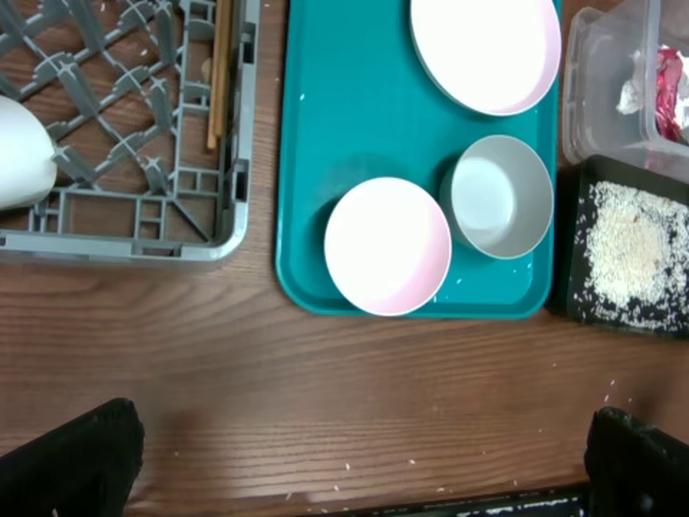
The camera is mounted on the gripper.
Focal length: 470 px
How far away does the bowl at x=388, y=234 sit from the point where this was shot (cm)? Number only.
43.2
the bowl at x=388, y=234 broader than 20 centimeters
No.
